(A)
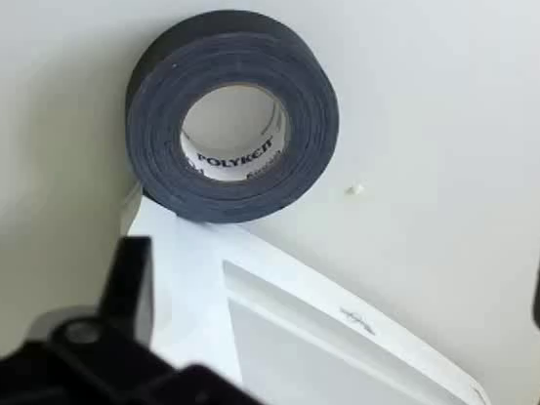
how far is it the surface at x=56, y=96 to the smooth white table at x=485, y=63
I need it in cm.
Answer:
33.3 cm.
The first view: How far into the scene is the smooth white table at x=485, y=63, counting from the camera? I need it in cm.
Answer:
57.6 cm.
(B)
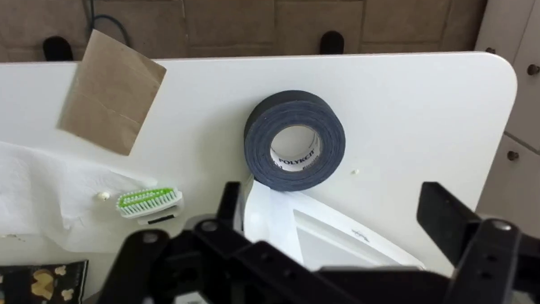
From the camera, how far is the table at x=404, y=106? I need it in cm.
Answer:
53.7 cm.
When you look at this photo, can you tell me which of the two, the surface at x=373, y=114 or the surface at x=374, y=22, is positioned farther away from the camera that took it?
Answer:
The surface at x=374, y=22.
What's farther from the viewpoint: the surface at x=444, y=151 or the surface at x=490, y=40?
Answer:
The surface at x=490, y=40.
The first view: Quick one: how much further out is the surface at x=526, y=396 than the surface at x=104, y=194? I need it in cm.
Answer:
23.4 cm.
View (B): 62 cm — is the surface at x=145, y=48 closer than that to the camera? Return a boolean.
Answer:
False
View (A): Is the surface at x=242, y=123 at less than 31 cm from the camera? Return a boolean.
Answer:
False
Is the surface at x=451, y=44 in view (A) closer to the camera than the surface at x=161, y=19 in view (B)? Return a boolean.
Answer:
True
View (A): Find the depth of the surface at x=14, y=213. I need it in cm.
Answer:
56.9 cm.
